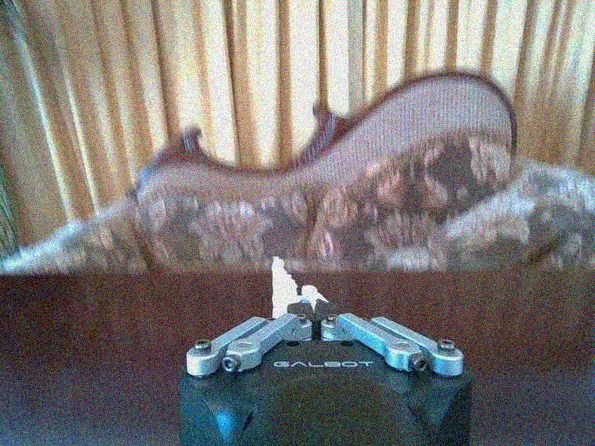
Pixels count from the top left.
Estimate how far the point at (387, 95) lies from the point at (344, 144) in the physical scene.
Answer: Just about 0.26 m.
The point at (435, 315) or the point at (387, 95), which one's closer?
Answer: That would be the point at (435, 315).
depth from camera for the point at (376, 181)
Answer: Close to 1.35 m.
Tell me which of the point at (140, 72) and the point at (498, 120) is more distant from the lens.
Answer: the point at (140, 72)
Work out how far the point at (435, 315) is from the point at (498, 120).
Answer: Looks like 1.39 m.
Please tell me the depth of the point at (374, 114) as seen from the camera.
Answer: Estimated at 1.52 m.
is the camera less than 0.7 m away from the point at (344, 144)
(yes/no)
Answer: No
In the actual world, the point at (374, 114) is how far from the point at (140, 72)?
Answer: 1.35 m or so.
